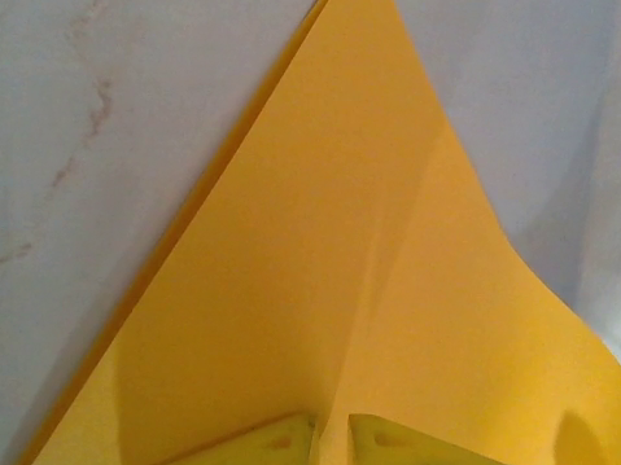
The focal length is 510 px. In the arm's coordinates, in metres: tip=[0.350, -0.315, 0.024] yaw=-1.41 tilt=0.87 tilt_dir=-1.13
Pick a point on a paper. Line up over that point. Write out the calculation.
Paper: at (342, 277)
Going straight down, the gripper lands at: (307, 428)
Offset right in the image ~ 0.010 m
Offset up in the image ~ 0.028 m
Image right, in the arm's axes = (cos(yaw), sin(yaw)) = (cos(-1.41), sin(-1.41)) = (0.160, -0.987)
Image up, in the arm's axes = (-sin(yaw), cos(yaw)) = (0.987, 0.160)
Move = offset right * image right + offset up * image up = 0.010 * (0.160, -0.987) + 0.028 * (0.987, 0.160) = (0.029, -0.005) m
Target = tip + move = (0.350, -0.315) + (0.029, -0.005) = (0.379, -0.320) m
Distance to move = sqrt(0.029**2 + (-0.005)**2) = 0.029 m
Lined up already (within 0.02 m)? 0.029 >= 0.02, so no
